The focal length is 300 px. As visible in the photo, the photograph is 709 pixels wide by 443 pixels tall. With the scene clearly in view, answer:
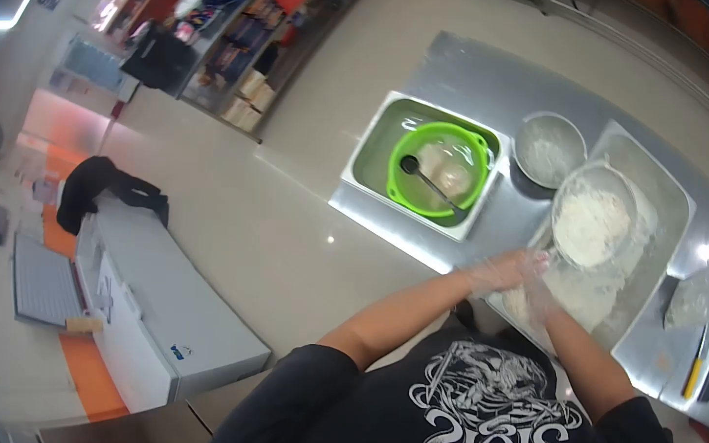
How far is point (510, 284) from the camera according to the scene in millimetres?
476

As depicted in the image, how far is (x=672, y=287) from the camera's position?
457 mm

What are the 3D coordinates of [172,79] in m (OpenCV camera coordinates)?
(-1.140, -0.842, 1.426)

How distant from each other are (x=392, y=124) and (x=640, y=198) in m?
0.739

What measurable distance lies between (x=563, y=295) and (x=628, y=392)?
1.184 feet

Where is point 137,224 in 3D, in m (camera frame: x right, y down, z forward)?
(-2.089, 0.027, 2.316)

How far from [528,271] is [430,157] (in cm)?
36.7

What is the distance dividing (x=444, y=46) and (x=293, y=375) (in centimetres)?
100.5

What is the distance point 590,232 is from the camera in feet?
1.584

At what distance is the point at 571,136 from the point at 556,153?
7.1 centimetres

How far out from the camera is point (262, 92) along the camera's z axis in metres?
2.005

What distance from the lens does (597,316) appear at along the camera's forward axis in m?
0.546

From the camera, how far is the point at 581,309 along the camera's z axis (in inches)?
22.67

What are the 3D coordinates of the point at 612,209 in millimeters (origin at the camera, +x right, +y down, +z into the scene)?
(546, -25, 465)

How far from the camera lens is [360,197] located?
861mm

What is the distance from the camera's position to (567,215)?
0.501m

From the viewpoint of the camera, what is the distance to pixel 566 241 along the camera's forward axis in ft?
1.629
